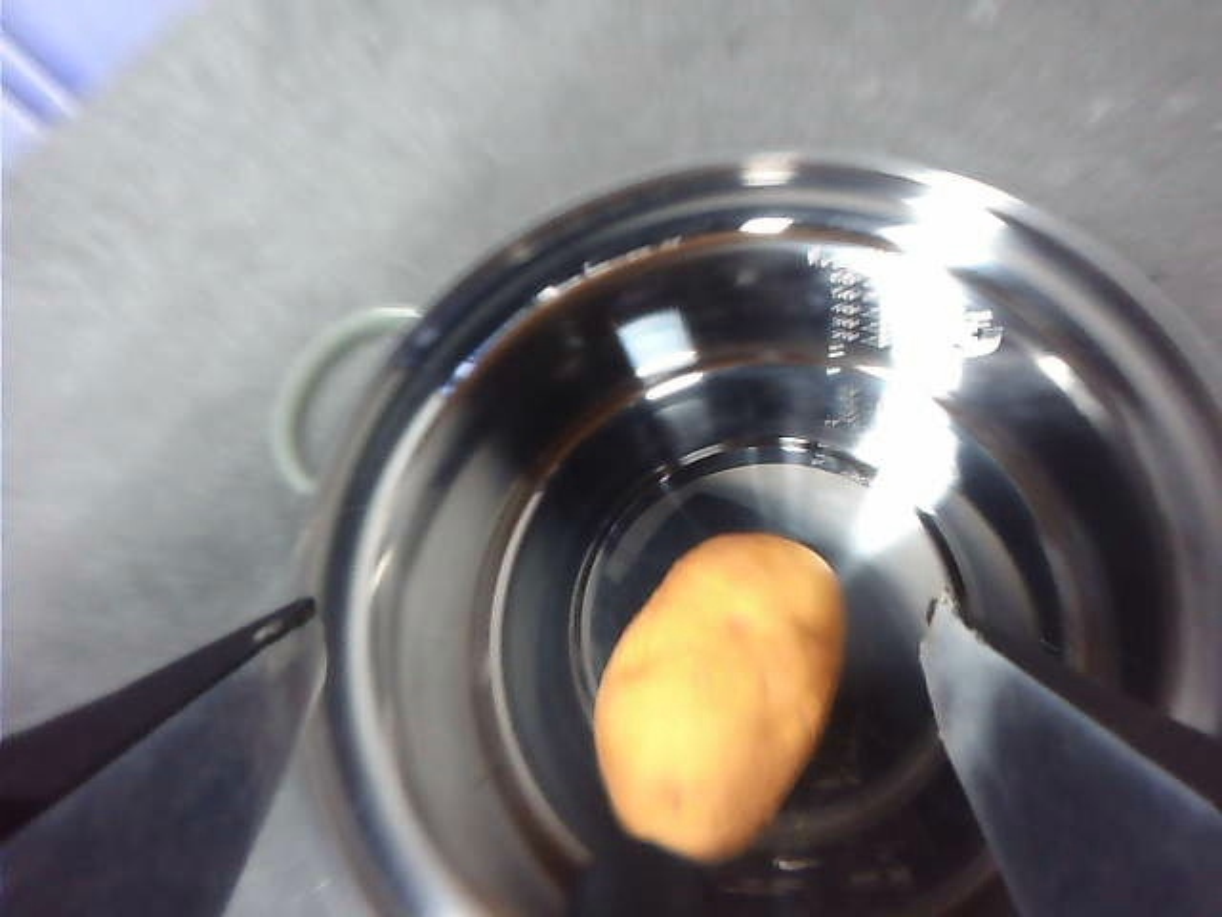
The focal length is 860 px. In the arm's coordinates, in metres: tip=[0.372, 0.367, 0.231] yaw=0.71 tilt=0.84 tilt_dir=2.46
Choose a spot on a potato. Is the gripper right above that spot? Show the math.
Potato: at (724, 690)
Where the gripper would land: (697, 720)
Gap right in the picture ~ 0.007 m
Gap up in the picture ~ 0.007 m
Picture right, in the arm's axes = (cos(yaw), sin(yaw)) = (cos(0.71), sin(0.71)) = (0.758, 0.652)
Picture up, in the arm's axes = (-sin(yaw), cos(yaw)) = (-0.652, 0.758)
Move = gap right * picture right + gap up * picture up = 0.007 * (0.758, 0.652) + 0.007 * (-0.652, 0.758) = (0.001, 0.010) m
Target = tip + move = (0.372, 0.367) + (0.001, 0.010) = (0.373, 0.377) m
Distance to move = sqrt(0.001**2 + 0.010**2) = 0.010 m
Lined up (within 0.02 m)? 0.010 < 0.02, so yes
